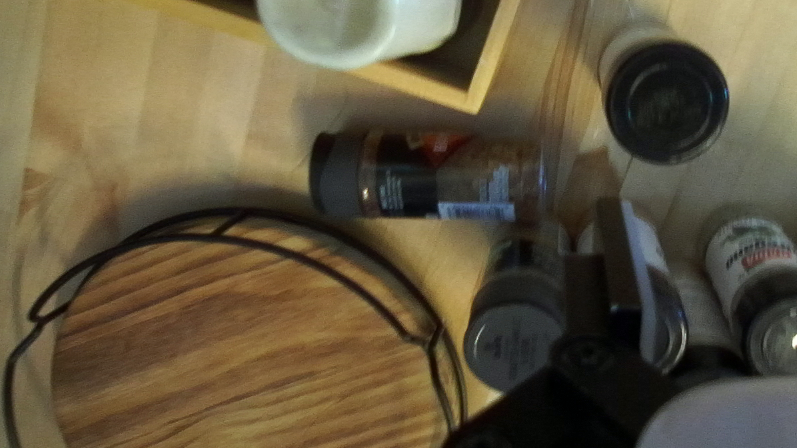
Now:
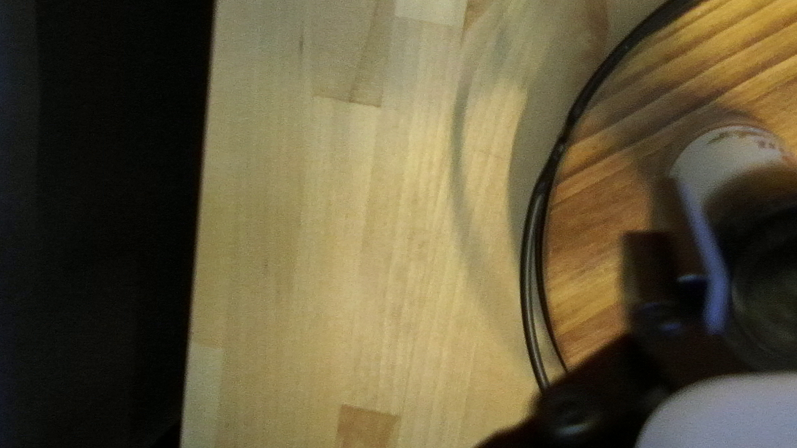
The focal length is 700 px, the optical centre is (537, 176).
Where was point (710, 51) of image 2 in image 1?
[153, 273]
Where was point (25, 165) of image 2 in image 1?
out of view
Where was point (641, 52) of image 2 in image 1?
[107, 267]
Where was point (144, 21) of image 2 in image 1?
out of view
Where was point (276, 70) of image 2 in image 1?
out of view
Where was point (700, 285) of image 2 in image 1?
on the gripper
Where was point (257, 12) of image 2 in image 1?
out of view
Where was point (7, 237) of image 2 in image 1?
out of view
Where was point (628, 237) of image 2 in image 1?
on the gripper
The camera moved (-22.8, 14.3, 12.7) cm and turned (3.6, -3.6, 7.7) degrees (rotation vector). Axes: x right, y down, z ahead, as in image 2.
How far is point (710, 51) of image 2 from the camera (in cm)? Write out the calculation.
Same point in image 1: (153, 273)
Lens distortion: small
Corrected for the turn = (153, 273) rotated by (-3.6, 3.6, -7.7) degrees = (223, 361)
Shift in x = 223 - 710 = -487 px
Pixels from centre = 223 - 537 = -314 px
Depth = (focal length * move right - pixels from centre * move ahead) / shift = (700 * (-22.8) - (-314) * 12.7) / (-487) = (-15960 - (-3987.8)) / (-487) = -11972.2 / (-487) = 24.6 cm
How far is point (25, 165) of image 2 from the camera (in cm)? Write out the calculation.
Same point in image 1: out of view, so can't triangulate
Depth by eye ~ 39.0 cm
